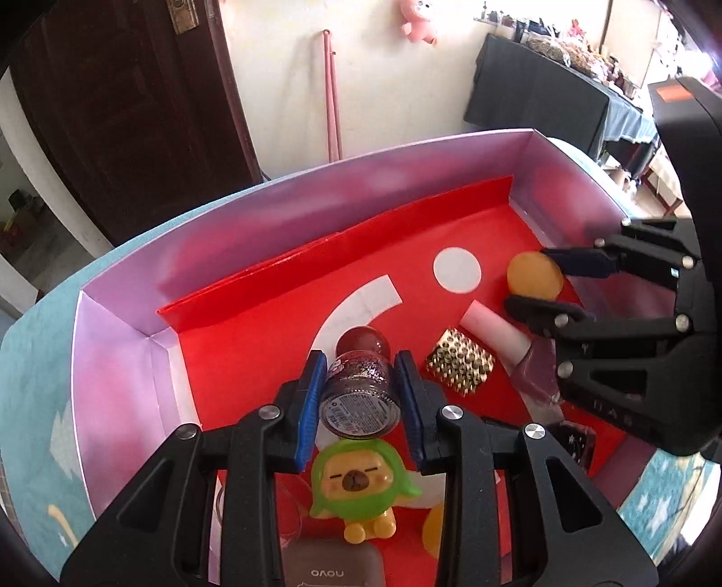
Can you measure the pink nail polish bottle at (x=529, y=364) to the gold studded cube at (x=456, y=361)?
~4.2cm.
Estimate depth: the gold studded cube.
~11.9cm.
